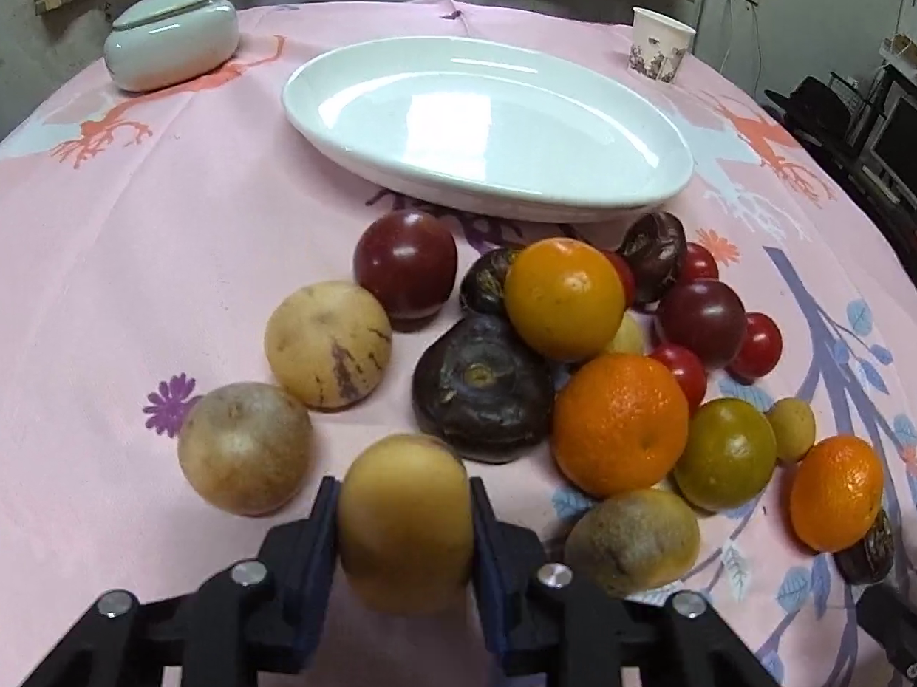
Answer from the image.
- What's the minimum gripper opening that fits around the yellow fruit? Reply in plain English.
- Looks like 0.030 meters.
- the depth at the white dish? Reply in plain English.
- The white dish sits about 0.258 meters away.
